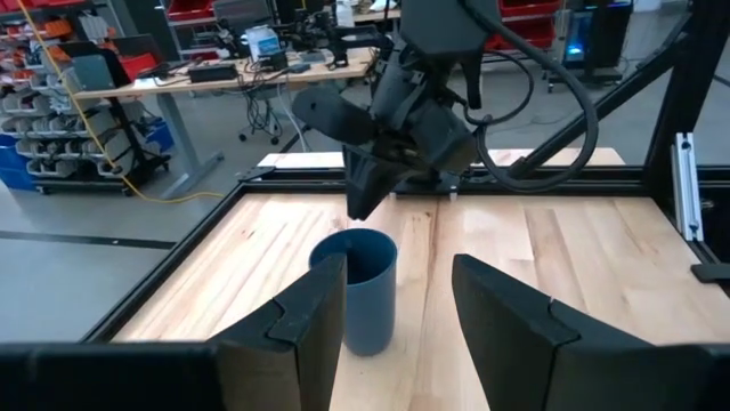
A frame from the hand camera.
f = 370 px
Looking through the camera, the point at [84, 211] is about 2.77 m away.
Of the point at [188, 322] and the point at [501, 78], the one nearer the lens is the point at [188, 322].
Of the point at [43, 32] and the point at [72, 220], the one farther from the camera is the point at [72, 220].
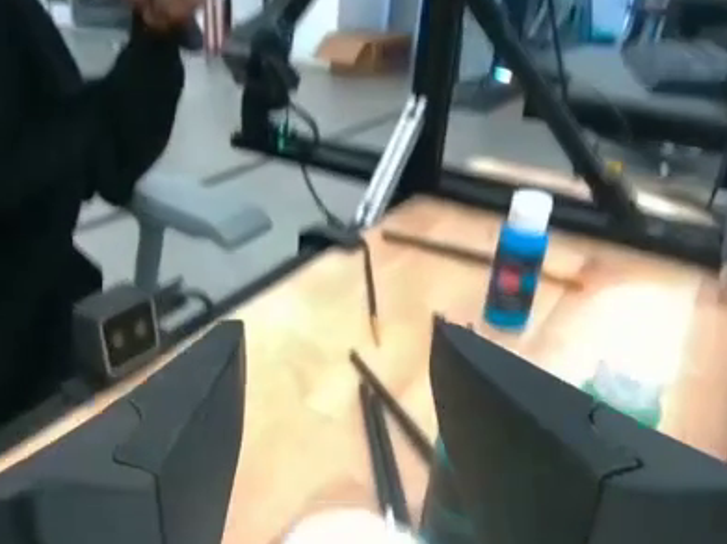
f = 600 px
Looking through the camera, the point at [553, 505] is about 0.07 m away.
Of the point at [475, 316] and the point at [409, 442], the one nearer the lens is the point at [409, 442].
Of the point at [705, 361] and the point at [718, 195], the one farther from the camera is the point at [718, 195].
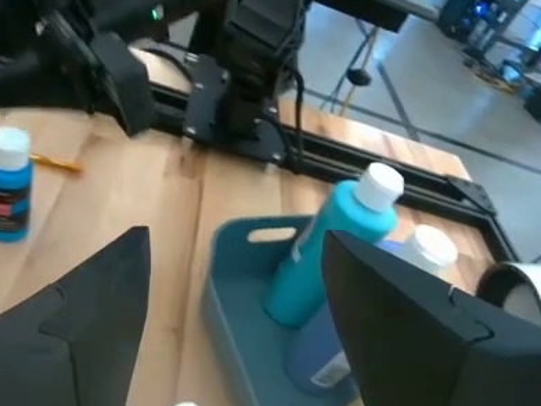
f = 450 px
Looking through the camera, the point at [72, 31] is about 0.23 m away.
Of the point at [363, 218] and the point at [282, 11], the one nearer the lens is the point at [363, 218].
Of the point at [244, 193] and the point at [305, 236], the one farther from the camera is the point at [244, 193].
